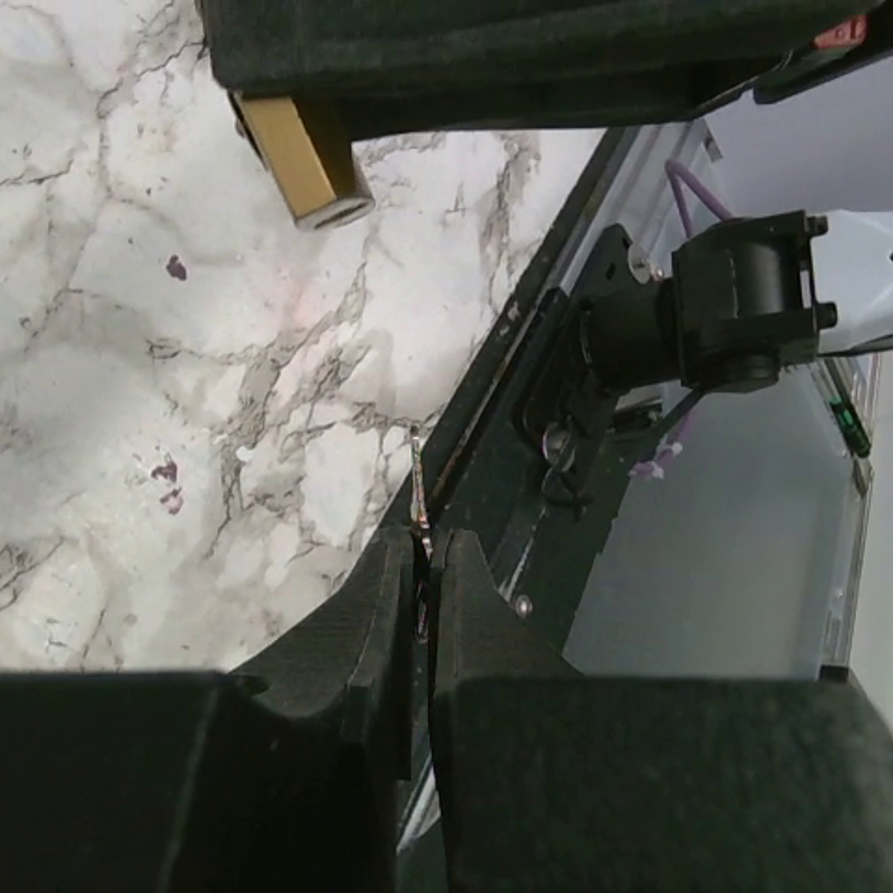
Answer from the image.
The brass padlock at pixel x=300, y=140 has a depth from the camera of 10.2 cm.
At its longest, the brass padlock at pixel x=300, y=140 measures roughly 2.0 cm.
